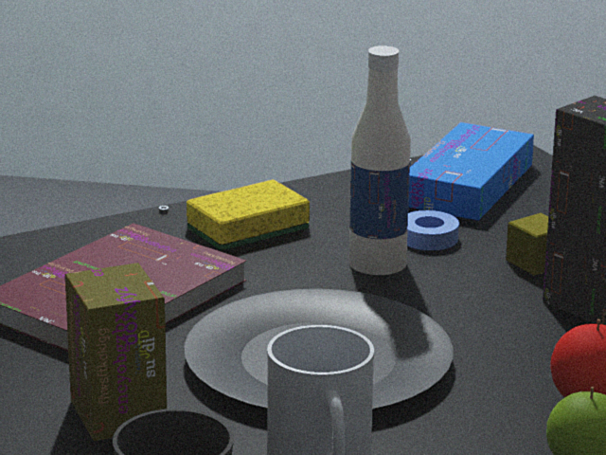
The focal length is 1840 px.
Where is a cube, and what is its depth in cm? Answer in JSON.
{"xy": [527, 243], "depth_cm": 188.3}
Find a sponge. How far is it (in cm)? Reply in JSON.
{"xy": [247, 214], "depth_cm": 194.4}
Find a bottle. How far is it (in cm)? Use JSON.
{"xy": [380, 172], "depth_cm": 184.2}
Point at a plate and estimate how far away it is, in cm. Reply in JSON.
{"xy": [258, 318], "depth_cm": 177.1}
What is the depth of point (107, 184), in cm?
449.7
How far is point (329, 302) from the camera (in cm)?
180.0
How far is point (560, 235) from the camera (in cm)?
179.0
